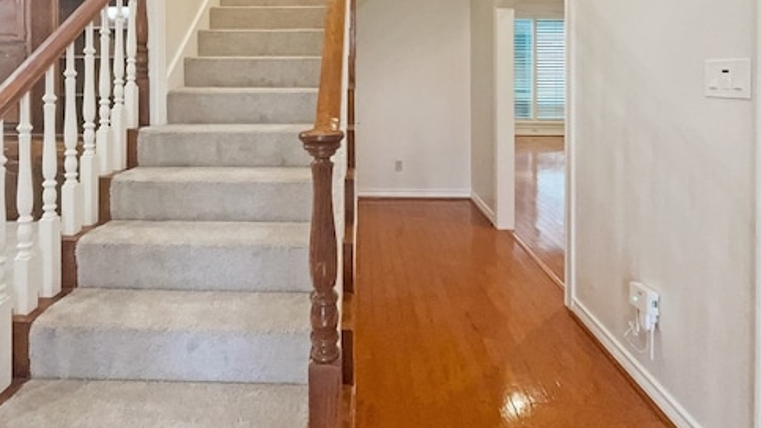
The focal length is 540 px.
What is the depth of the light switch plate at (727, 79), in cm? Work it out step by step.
Edges: (703, 79), (751, 79)
Real size ≈ 14.5 cm
Size in the image = 751 − 703 = 48 px
Depth = focal length × real size ÷ size in the image = 540 × 14.5 ÷ 48 = 163.1 cm
